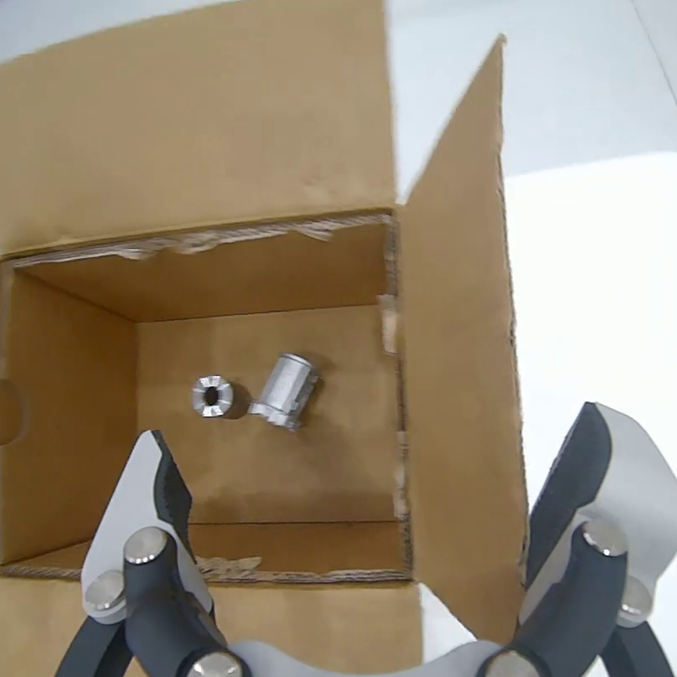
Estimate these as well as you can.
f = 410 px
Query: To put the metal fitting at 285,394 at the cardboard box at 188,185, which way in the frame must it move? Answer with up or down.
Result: Up.
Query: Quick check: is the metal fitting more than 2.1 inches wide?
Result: No.
